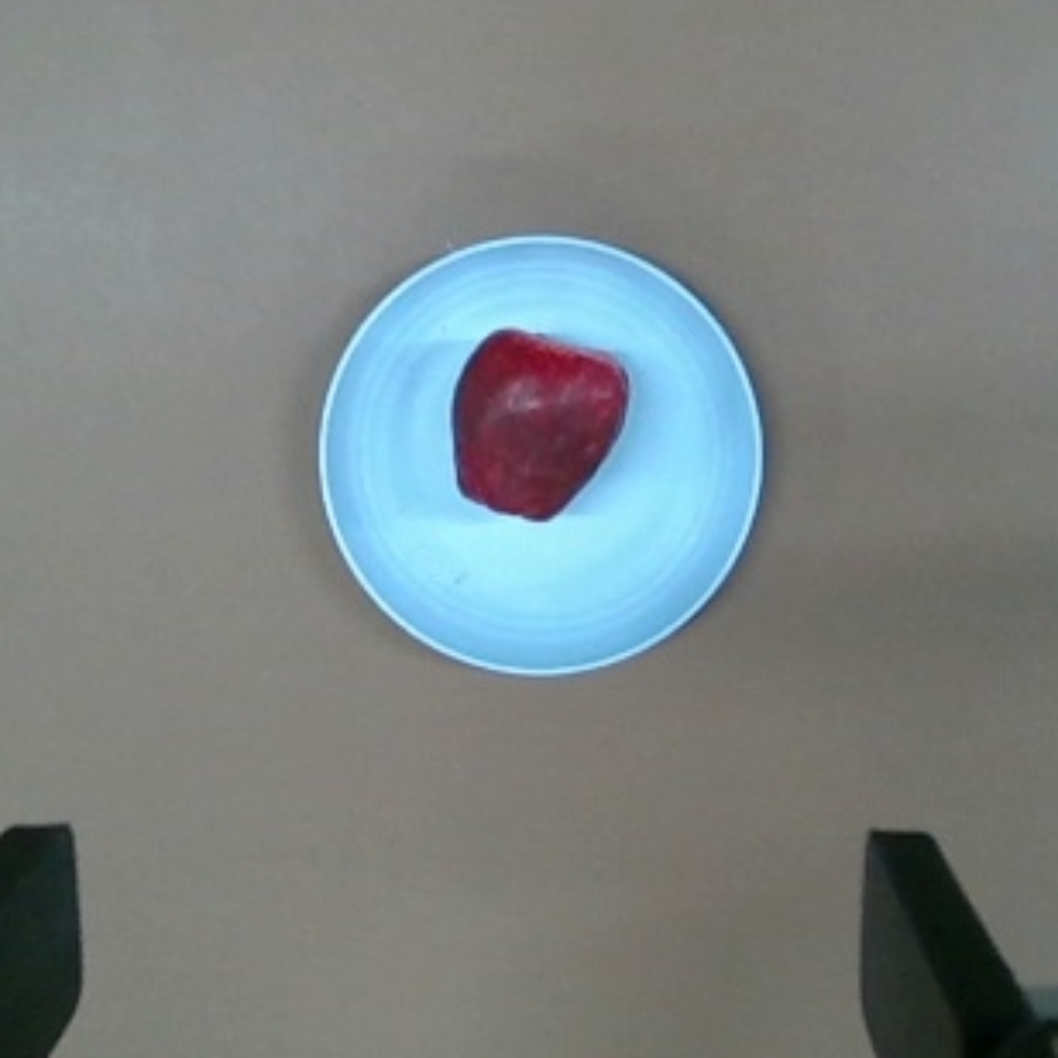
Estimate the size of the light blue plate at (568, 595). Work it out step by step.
Actual size ~ 19.9 cm
Edges: (321, 456), (760, 456)
Apparent size = 760 - 321 = 439 px
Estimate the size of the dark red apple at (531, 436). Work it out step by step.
Actual size ~ 7.6 cm
Edges: (512, 515), (556, 341)
Apparent size = sqrt((556 - 512)**2 + (515 - 341)**2) = 179 px
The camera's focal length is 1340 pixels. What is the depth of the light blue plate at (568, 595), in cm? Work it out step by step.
Distance = focal length * actual size / apparent size = 1340 * 19.9 / 439 = 60.7 cm
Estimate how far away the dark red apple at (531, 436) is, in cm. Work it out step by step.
Distance = focal length * actual size / apparent size = 1340 * 7.6 / 179 = 56.9 cm
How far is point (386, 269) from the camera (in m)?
0.616
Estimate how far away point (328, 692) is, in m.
0.634
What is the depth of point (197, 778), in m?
0.638
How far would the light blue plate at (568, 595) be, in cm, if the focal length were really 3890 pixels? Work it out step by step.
Distance = focal length * actual size / apparent size = 3890 * 19.9 / 439 = 176.3 cm
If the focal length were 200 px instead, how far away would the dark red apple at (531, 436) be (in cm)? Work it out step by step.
Distance = focal length * actual size / apparent size = 200 * 7.6 / 179 = 8.5 cm
